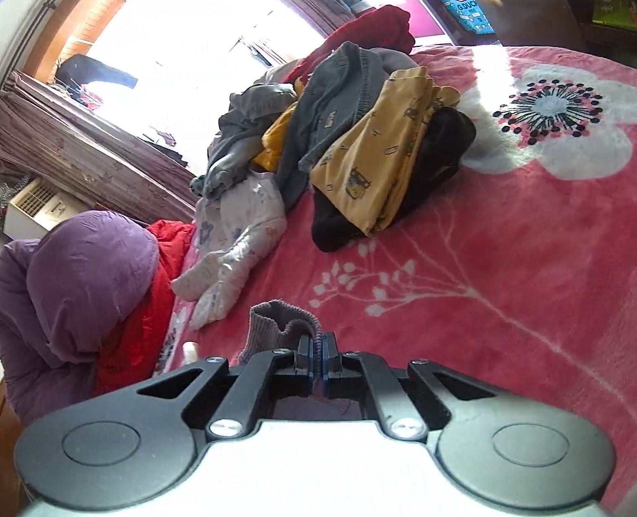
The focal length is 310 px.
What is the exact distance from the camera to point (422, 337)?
22.2 centimetres

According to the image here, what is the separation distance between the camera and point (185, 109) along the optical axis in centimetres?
281.2

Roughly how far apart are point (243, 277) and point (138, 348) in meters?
0.472

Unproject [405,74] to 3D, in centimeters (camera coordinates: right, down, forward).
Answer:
(8.3, -17.6, 24.8)

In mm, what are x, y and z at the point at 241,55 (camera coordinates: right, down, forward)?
(-819, -2187, 2691)

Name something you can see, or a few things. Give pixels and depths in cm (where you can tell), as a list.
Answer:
- white printed garment [237,243]: 45.5 cm
- bedspread [506,256]: 19.6 cm
- ribbed lavender cuff [274,323]

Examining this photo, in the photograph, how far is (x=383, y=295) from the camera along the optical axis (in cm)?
27.1

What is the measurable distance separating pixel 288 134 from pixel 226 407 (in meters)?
0.470

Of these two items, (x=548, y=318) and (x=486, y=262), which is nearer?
(x=548, y=318)

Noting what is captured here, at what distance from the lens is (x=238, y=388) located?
2.87 inches

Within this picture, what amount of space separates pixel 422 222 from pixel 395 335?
0.108m

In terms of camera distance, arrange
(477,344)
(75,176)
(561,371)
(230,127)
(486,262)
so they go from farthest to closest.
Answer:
(75,176) > (230,127) > (486,262) > (477,344) > (561,371)

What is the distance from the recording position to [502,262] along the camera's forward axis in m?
0.197

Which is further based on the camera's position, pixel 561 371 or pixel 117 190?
pixel 117 190

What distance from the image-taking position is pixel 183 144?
292.3cm

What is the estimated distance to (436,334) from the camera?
21.3 cm

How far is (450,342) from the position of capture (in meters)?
0.202

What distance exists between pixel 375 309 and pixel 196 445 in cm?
23.3
